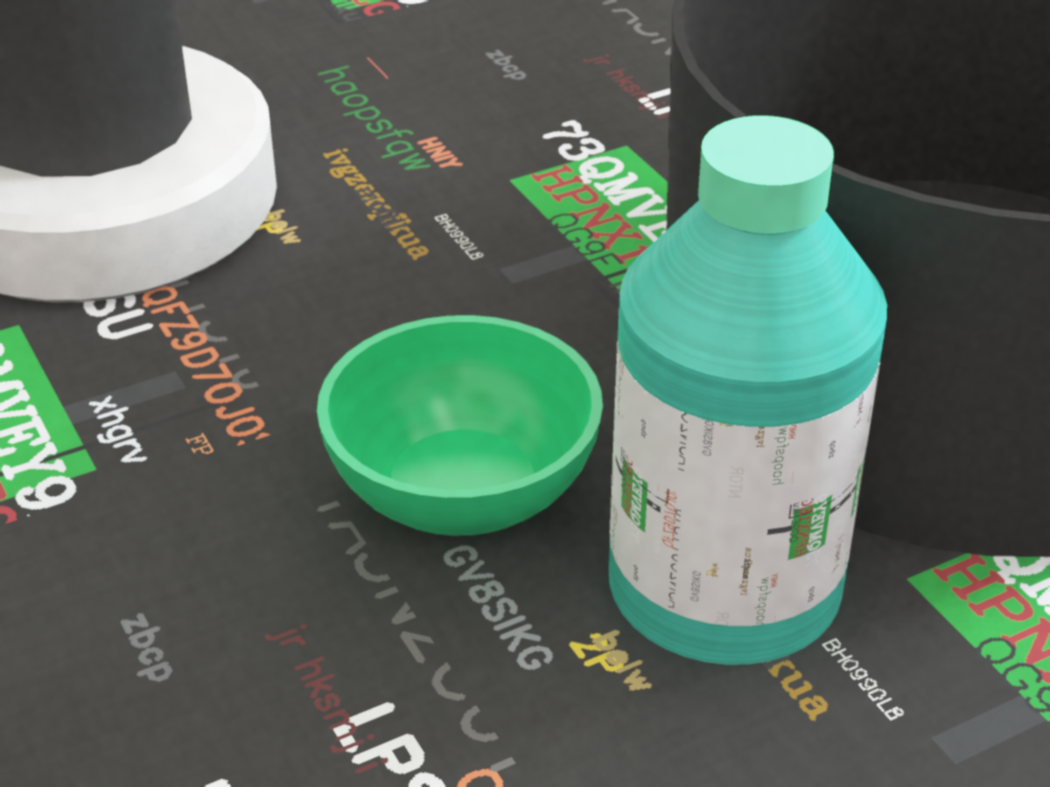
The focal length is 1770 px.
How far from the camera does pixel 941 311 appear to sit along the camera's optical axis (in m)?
0.452

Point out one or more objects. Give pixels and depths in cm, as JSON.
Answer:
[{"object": "bottle", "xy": [743, 405], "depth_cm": 41.4}]

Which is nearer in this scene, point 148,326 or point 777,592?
point 777,592

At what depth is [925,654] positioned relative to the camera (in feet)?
1.551

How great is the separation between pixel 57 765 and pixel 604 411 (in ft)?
0.650

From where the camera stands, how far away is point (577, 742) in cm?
45.0

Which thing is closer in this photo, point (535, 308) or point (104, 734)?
point (104, 734)

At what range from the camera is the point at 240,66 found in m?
0.721

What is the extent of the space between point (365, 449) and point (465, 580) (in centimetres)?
5.4

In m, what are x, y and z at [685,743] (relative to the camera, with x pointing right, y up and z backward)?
(0.041, -0.089, -0.450)

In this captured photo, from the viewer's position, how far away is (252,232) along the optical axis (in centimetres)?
62.0

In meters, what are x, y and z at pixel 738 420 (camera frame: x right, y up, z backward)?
(0.050, -0.006, -0.417)

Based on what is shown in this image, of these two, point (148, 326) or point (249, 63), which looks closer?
point (148, 326)

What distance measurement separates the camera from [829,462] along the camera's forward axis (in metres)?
0.432

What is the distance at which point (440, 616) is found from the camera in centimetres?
48.4

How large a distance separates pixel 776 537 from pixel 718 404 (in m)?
0.046

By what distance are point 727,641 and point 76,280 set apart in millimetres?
256

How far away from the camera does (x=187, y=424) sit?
1.794 feet
